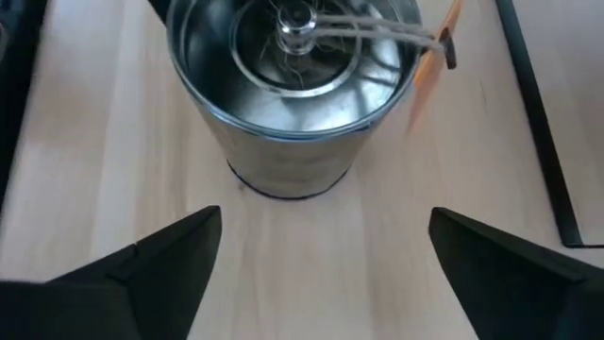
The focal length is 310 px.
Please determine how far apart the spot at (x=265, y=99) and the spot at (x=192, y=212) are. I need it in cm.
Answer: 9.6
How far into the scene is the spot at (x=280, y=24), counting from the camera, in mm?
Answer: 91
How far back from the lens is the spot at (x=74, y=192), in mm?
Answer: 162
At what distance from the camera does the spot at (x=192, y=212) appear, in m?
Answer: 0.161
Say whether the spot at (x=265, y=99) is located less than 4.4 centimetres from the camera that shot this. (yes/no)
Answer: no
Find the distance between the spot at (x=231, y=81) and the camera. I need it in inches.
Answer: 3.6
